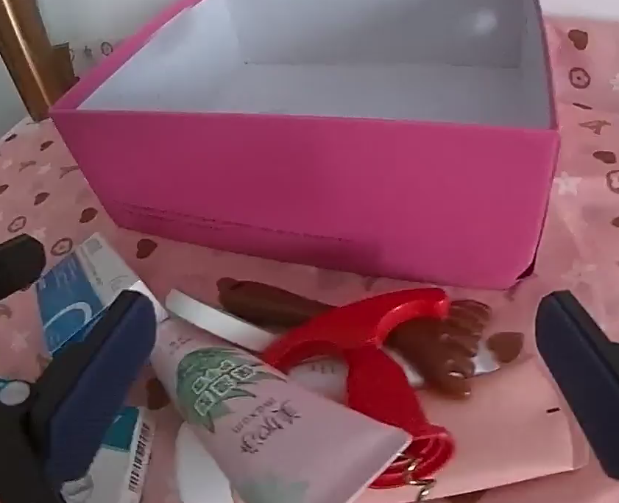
The spot at pixel <283, 159> — depth? Roughly is fine. Don't use digits.
Answer:
Eight inches
How far apart, point to point, are the spot at pixel <558, 77> and the spot at pixel <211, 275>? Roughly is fine. Don't use digits.
Answer:
Thirteen inches
Any idea how far the spot at pixel <29, 130> is from the spot at pixel <283, 159>? Roughly is fine. Don't use digits.
Answer:
Eighteen inches
Between the spot at pixel <260, 462> and the spot at pixel <435, 352>, what's the distance? Roughly is fine. Don't use digits.
Answer:
Four inches
quick check: the spot at pixel <558, 77> or the spot at pixel <29, 130> closer to cam?
Answer:
The spot at pixel <558, 77>
delta depth the spot at pixel <260, 462> vs the spot at pixel <596, 427>? Roughly is fine. Don't use digits.
Answer:
Two inches
Which object, the spot at pixel <211, 275> or the spot at pixel <435, 352>, has more distance to the camera?
Answer:
The spot at pixel <211, 275>
